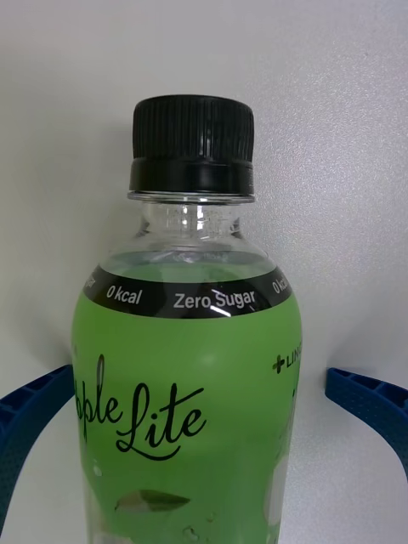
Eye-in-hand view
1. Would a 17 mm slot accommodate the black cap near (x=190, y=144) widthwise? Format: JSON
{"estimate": false}
